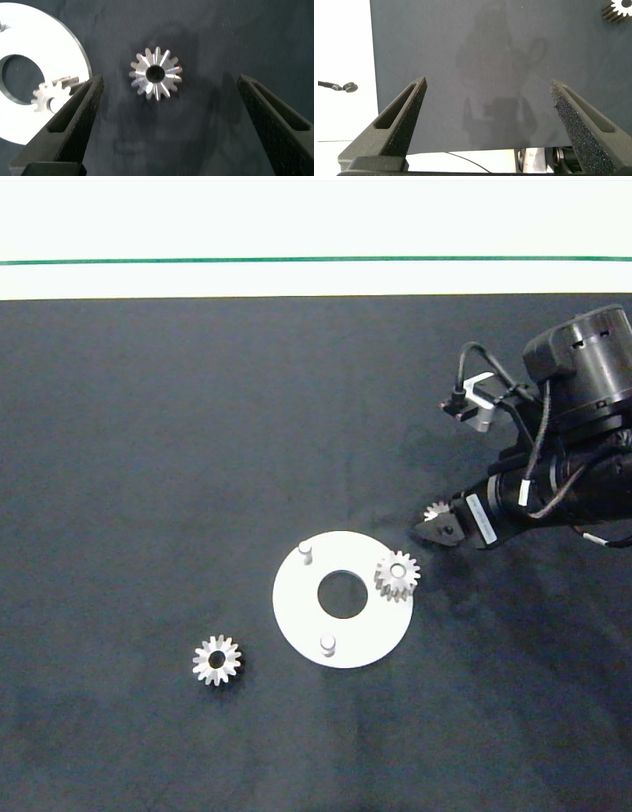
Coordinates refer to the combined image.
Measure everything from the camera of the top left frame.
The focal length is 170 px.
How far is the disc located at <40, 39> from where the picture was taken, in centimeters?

15 centimeters

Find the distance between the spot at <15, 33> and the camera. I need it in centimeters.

15 centimeters

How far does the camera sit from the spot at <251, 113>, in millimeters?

108 millimeters

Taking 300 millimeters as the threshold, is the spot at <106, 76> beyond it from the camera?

no

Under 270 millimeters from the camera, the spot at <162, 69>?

yes

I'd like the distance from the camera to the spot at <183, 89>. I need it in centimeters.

16 centimeters

